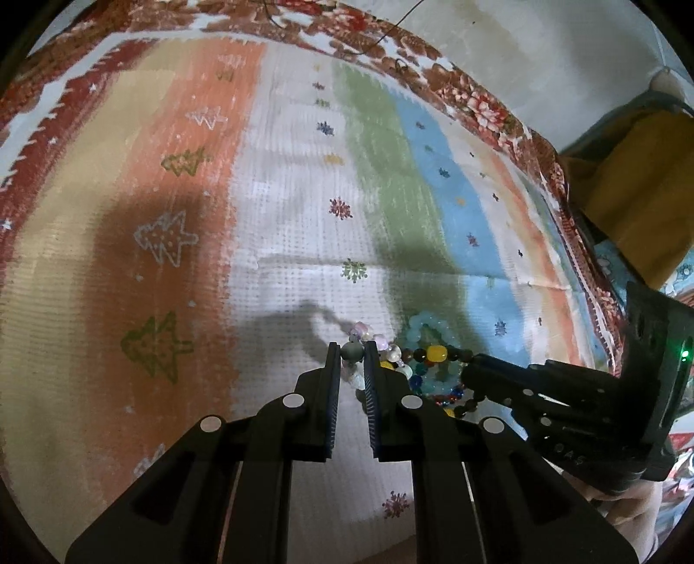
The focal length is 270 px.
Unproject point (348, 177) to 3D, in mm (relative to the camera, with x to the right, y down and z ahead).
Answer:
(-3, -104, 240)

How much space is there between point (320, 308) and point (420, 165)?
0.857ft

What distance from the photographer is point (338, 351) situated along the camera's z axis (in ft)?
0.386

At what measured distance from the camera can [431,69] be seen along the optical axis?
0.575m

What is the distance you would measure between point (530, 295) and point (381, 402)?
1.285 feet

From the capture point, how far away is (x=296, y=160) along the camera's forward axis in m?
0.214

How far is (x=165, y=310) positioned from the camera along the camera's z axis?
122mm

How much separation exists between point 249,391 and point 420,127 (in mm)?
454

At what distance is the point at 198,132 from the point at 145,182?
7.0 centimetres

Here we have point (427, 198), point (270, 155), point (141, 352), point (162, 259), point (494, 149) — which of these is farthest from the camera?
point (494, 149)

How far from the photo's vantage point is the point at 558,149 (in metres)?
0.981

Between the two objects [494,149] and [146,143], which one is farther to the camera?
[494,149]

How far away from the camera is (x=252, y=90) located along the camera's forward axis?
225 millimetres

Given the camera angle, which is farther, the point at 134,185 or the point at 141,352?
the point at 134,185

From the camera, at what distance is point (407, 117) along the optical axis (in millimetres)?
381

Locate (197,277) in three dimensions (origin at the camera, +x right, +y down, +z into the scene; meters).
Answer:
(-0.091, -0.005, 0.139)

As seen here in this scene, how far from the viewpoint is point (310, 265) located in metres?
0.183

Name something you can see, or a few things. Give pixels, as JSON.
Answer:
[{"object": "pastel bracelet", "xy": [381, 345]}]
